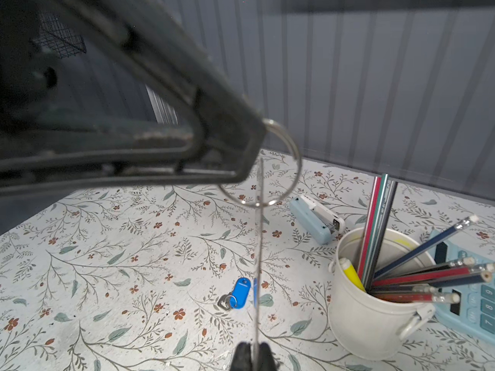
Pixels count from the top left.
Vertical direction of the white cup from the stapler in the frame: down
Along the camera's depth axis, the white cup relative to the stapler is closer.
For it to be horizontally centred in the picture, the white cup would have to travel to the left.
